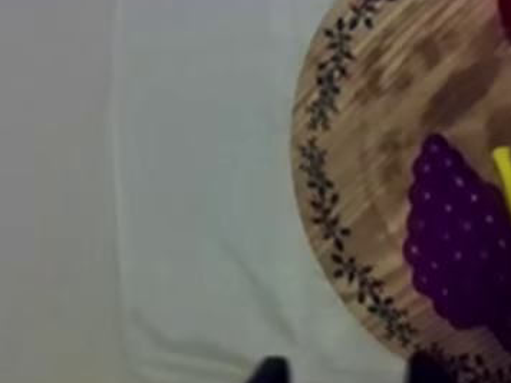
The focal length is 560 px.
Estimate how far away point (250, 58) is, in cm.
41.4
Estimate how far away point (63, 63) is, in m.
0.45
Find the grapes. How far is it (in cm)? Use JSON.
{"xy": [467, 251], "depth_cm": 30.5}
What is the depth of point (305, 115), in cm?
38.5
